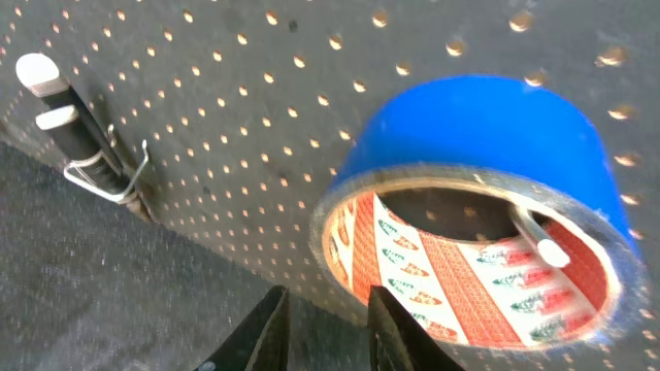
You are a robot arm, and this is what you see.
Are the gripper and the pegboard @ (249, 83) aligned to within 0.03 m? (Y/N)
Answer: N
